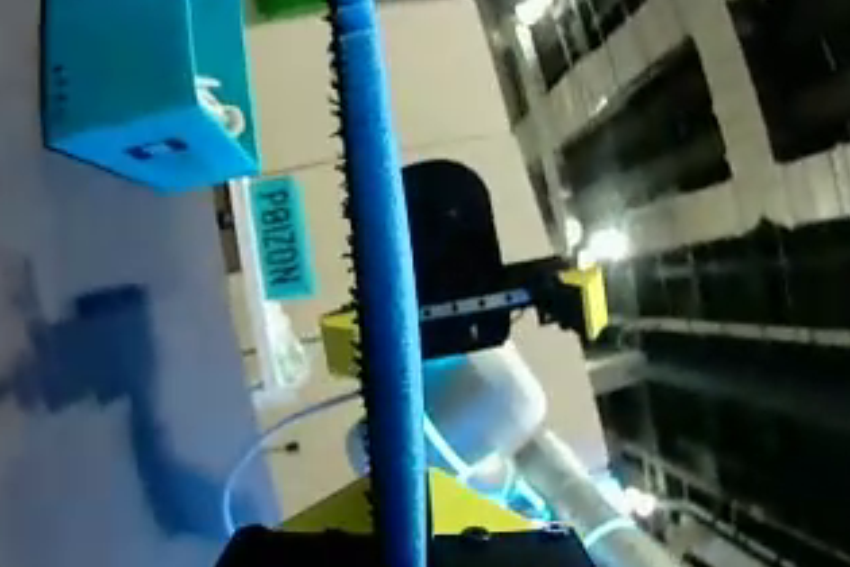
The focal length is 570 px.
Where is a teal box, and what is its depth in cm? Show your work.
Position in the image: (279, 206)
Endpoints: (274, 180), (290, 298)
Apparent size = √((290 - 274)² + (298 - 180)²) = 119 px
True size ≈ 40.1 cm
Distance = focal length · true size / apparent size = 570 · 40.1 / 119 = 192.1 cm
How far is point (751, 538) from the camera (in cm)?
474.6
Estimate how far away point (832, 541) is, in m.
3.727
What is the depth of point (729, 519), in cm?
508.9
